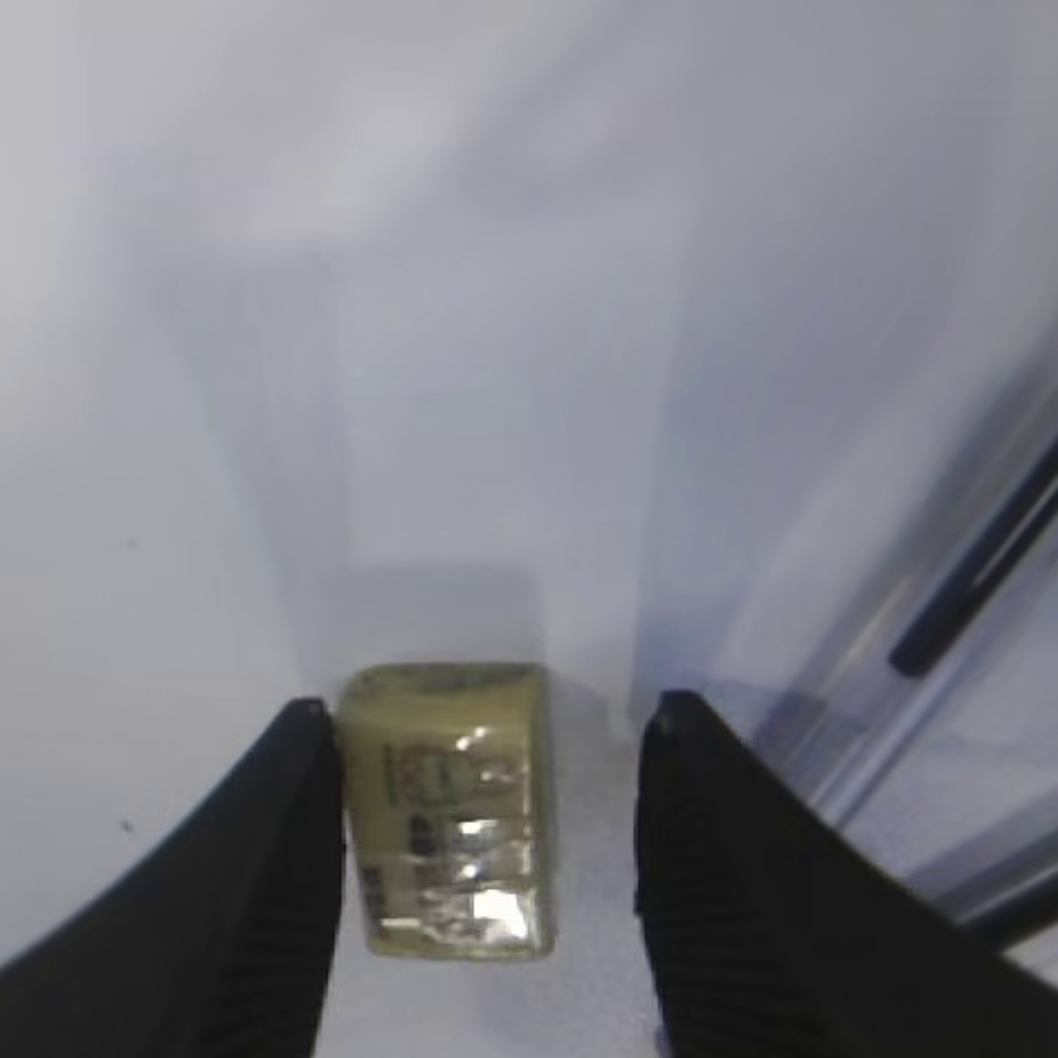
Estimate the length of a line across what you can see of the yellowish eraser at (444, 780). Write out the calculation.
Physical size ≈ 3.3 cm
Edge pixels: (441, 664), (450, 960)
Apparent size = √((450 − 441)² + (960 − 664)²) = 296 px
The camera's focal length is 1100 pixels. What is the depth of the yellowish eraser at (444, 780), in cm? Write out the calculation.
Depth = focal length × physical size ÷ apparent size = 1100 × 3.3 ÷ 296 = 12.3 cm
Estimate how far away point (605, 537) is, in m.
0.119
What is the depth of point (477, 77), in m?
0.103
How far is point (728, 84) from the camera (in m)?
0.101
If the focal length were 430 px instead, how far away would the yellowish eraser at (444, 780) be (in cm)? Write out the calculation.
Depth = focal length × physical size ÷ apparent size = 430 × 3.3 ÷ 296 = 4.8 cm
